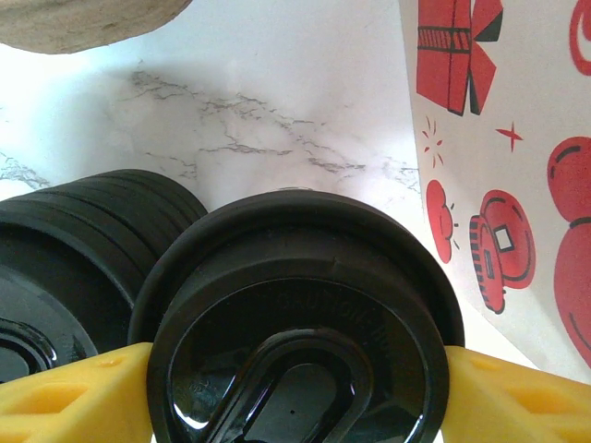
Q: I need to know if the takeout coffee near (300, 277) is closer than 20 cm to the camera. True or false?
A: true
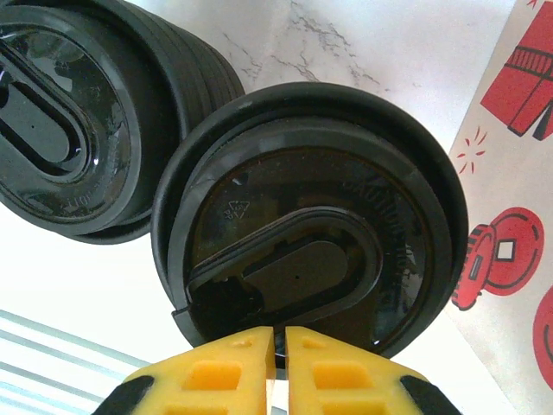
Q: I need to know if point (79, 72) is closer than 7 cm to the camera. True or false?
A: false
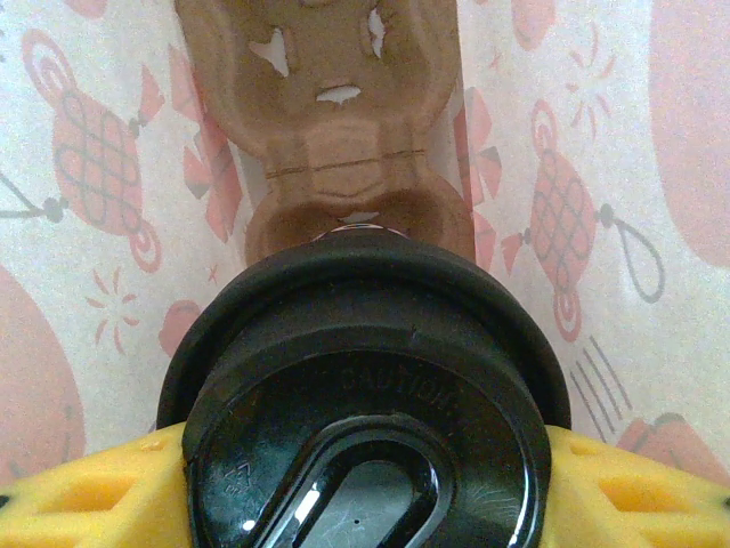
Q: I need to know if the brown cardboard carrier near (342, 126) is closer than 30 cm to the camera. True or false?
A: true
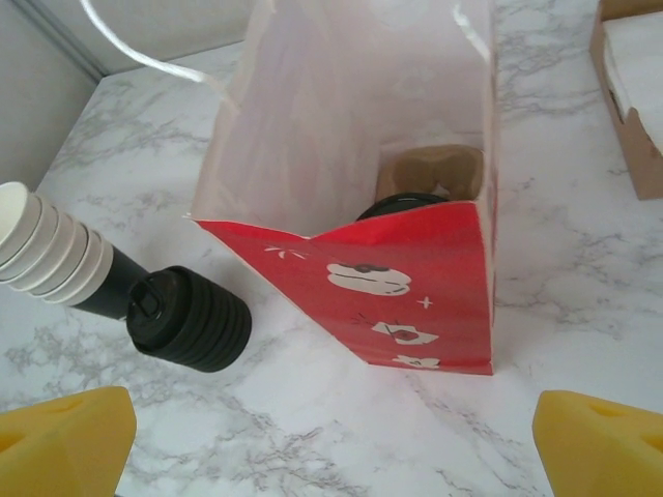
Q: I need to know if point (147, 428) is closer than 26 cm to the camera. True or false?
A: false
